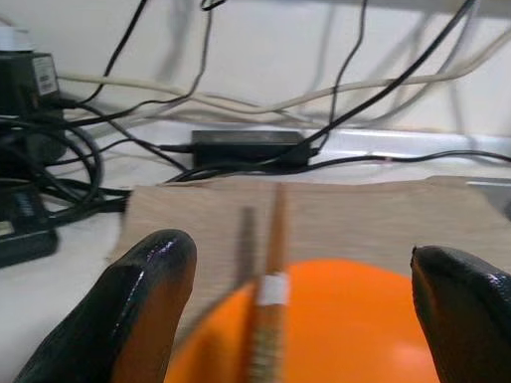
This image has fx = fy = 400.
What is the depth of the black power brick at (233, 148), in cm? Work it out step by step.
Physical span ≈ 14.1 cm
Edge pixels: (188, 147), (311, 150)
Span in the image = sqrt((311 - 188)^2 + (150 - 147)^2) = 123 px
Depth = focal length * physical span / span in the image = 400 * 14.1 / 123 = 45.9 cm
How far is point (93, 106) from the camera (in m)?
0.469
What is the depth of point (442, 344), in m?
0.087
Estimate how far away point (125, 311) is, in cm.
6.6
